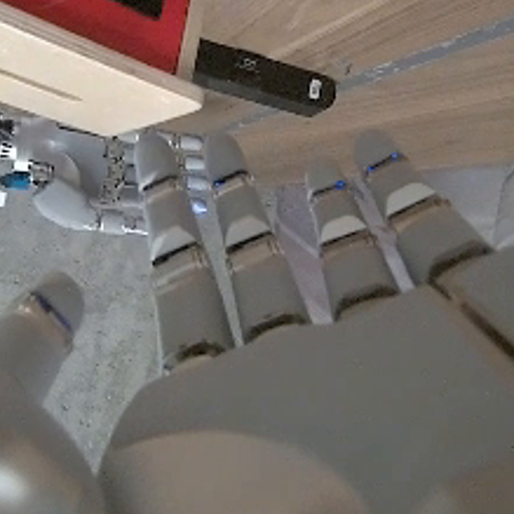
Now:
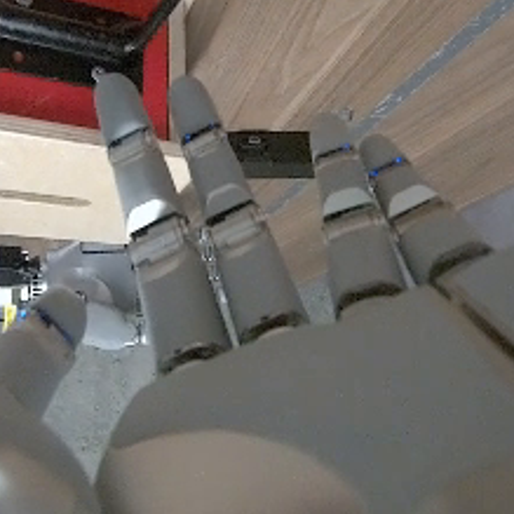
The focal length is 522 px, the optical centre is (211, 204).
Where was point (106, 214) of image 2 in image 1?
[94, 113]
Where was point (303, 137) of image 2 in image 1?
[297, 73]
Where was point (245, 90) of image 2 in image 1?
[255, 16]
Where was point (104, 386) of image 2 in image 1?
[46, 231]
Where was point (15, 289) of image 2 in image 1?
out of view
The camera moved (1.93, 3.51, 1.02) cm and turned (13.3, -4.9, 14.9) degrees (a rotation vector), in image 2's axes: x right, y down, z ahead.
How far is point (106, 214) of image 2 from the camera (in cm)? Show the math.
Same point in image 1: (94, 113)
Lens distortion: small, but non-square pixels can throw off triangulation
Depth ~ 32.5 cm
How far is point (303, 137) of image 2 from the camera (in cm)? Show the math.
Same point in image 1: (297, 73)
Lens distortion: small, but non-square pixels can throw off triangulation
Depth ~ 47.6 cm
